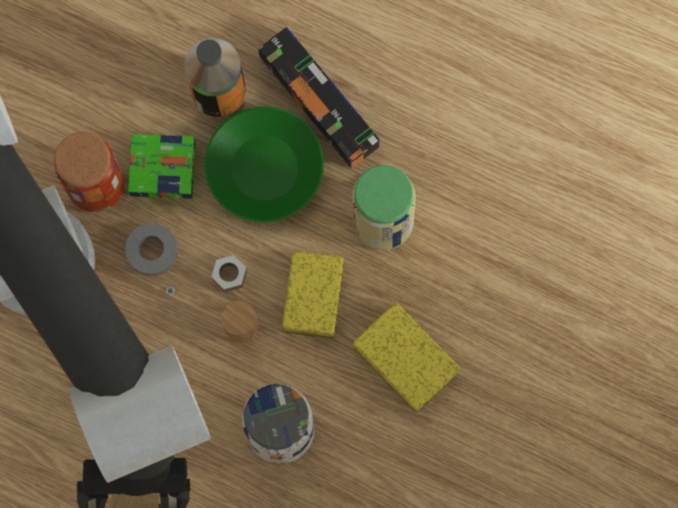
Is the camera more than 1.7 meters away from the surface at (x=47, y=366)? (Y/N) Y.
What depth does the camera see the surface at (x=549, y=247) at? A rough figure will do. Approx. 2.7 meters.
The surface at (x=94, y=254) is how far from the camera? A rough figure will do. Approx. 2.7 meters.
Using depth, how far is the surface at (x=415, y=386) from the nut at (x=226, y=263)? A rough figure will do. Approx. 0.3 meters.
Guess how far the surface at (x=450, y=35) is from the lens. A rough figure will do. Approx. 2.8 meters.
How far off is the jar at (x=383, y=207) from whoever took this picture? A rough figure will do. Approx. 2.6 meters.
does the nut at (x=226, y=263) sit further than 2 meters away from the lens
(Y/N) Y.
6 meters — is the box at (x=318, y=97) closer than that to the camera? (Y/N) Y.
